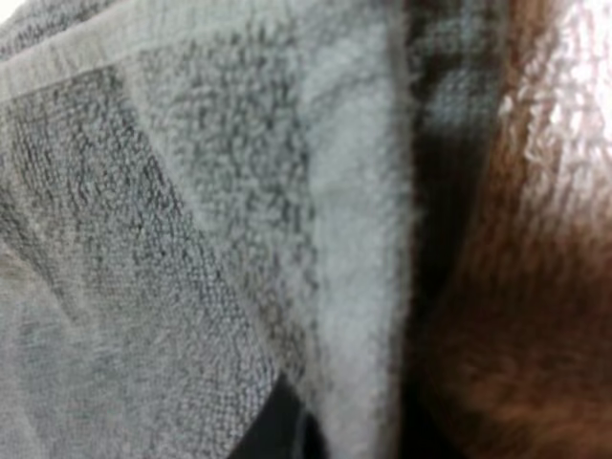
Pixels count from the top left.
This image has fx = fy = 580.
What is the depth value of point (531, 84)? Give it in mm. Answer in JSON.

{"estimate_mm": 82}

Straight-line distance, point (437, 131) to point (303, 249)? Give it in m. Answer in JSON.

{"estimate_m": 0.030}

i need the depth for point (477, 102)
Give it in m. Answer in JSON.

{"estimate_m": 0.087}

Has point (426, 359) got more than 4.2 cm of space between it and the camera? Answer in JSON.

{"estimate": true}

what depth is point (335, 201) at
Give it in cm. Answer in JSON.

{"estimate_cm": 9.6}

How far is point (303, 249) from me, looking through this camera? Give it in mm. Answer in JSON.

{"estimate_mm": 102}

